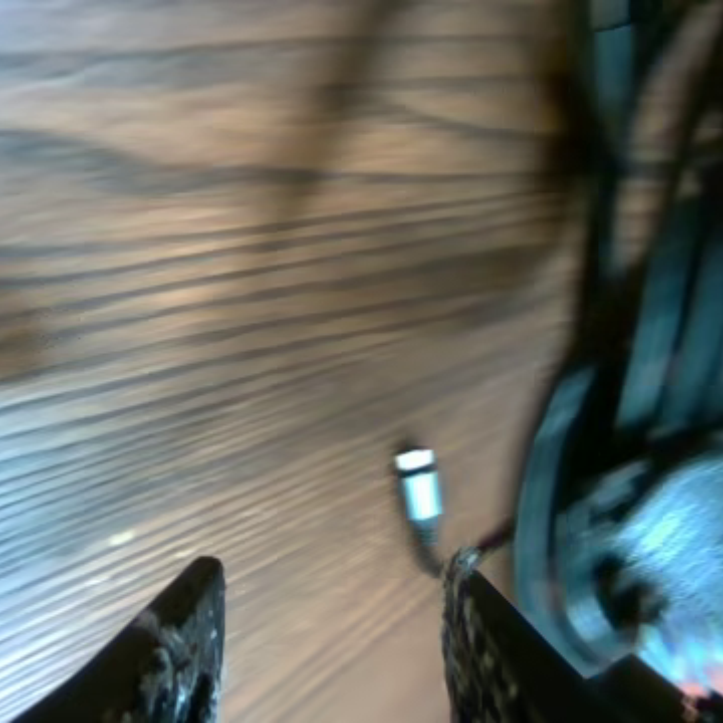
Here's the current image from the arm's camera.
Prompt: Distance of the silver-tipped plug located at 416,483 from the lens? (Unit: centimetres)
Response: 20.4

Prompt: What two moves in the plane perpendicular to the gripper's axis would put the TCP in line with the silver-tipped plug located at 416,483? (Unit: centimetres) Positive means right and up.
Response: +2.3, -5.1

